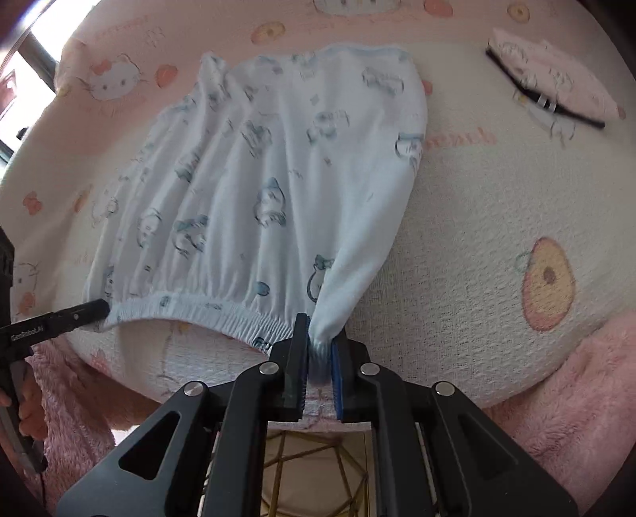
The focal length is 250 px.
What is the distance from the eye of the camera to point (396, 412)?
64 millimetres

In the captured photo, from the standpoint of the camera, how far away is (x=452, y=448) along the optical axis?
0.048 m

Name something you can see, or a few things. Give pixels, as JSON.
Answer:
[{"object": "waistband", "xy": [207, 312]}]

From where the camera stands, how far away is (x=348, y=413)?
0.073 metres

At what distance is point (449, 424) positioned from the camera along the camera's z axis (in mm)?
59

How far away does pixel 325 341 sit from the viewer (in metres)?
0.121

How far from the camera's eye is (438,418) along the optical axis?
6.5cm

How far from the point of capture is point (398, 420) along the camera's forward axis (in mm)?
61

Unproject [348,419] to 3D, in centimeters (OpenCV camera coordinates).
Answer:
(1.1, 5.4, 7.3)

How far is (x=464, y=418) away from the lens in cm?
6.2

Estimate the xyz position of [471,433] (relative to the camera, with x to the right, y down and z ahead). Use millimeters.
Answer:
(54, 59, 57)
